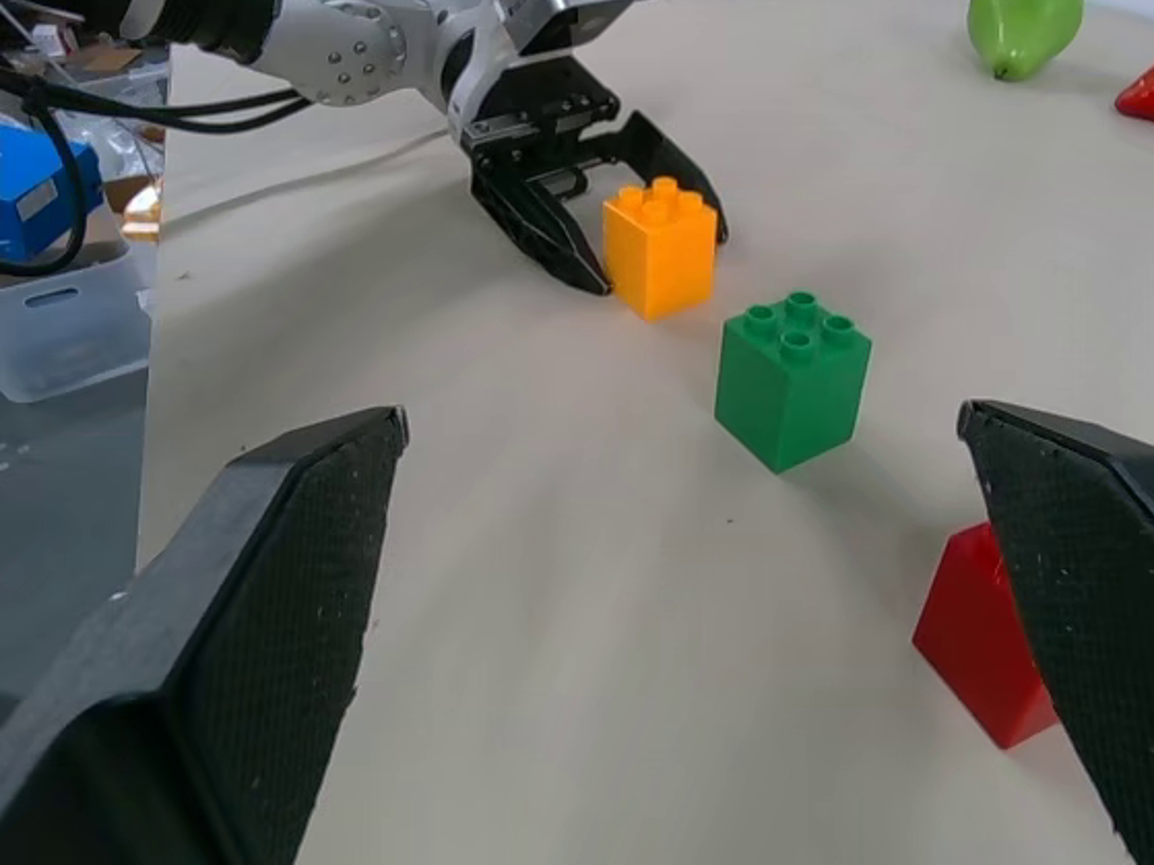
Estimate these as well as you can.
To bring the orange cube at (x=663, y=226) over to the green cube at (x=795, y=358), does the robot need to move it down or up in the image?
Options: up | down
down
Is the measured width of the orange cube at (x=663, y=226) below 6 centimeters?
Options: Yes | No
Yes
Toward which side of the image, left or right, must the green cube at (x=795, y=358) move to be horizontally centred?
Options: left | right
left
